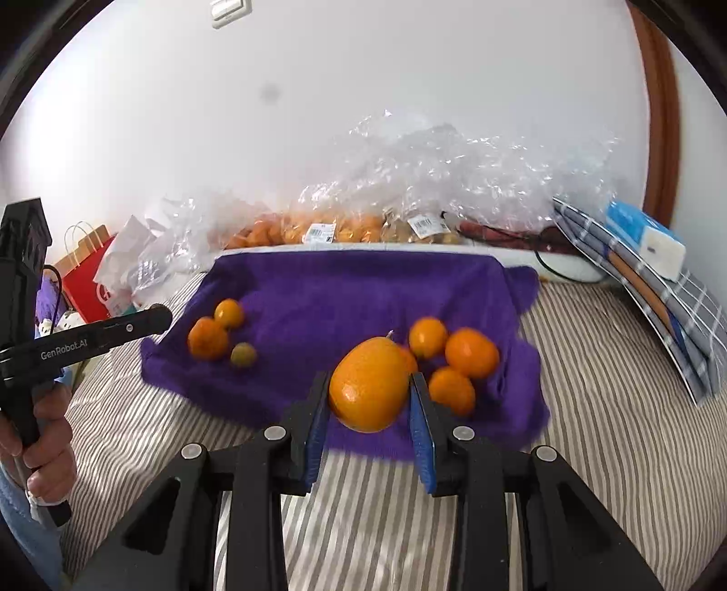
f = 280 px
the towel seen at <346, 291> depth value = 31.4 cm.
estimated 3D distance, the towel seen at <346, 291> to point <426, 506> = 23.4 cm.
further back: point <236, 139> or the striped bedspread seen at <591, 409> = Point <236, 139>.
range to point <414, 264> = 30.6 cm.
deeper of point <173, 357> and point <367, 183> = Point <367, 183>.
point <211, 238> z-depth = 36.5 cm.
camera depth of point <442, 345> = 21.3 cm.
